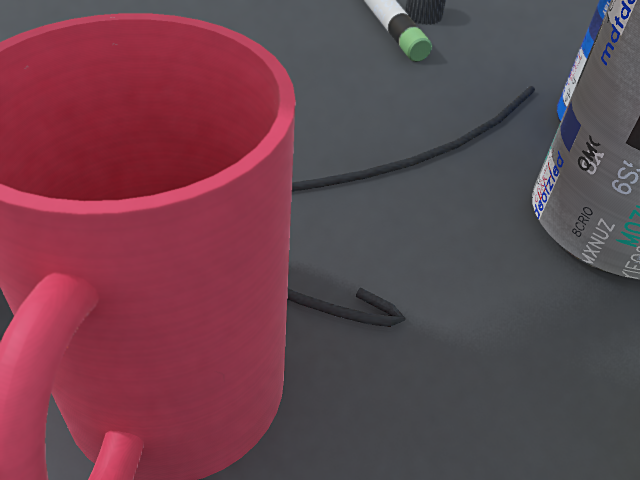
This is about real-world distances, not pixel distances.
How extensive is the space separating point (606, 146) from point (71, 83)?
16.9 cm

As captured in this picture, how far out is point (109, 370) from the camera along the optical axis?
5.20 inches

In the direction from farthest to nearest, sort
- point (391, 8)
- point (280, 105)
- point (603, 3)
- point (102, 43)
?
point (391, 8)
point (603, 3)
point (102, 43)
point (280, 105)

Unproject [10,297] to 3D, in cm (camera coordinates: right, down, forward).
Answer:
(-6.4, 1.2, 12.7)

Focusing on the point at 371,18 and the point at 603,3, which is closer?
the point at 603,3

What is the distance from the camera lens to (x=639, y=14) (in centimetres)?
18.6

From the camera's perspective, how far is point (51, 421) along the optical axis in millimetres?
186

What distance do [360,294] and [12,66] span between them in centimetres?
13.4

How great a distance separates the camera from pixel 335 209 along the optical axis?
0.850 feet

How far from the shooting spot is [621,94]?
0.20 metres

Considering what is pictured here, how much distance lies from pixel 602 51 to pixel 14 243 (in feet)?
0.62

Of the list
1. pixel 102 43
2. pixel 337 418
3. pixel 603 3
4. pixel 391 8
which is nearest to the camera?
pixel 102 43

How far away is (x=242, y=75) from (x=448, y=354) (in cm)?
12.0

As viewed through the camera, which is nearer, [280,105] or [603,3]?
[280,105]

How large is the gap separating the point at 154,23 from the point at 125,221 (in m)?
0.07

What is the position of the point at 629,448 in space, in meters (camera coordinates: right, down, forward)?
(0.096, 0.065, 0.192)

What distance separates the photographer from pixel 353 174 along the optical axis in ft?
0.89

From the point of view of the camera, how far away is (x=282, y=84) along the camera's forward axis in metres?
0.13

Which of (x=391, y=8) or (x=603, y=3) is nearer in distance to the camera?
(x=603, y=3)

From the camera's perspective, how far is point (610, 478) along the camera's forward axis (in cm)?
18.5

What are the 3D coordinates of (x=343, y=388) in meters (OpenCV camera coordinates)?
(0.008, 0.048, 0.200)

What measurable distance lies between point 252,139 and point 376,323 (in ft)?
0.29

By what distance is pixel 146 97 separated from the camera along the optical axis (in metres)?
0.16
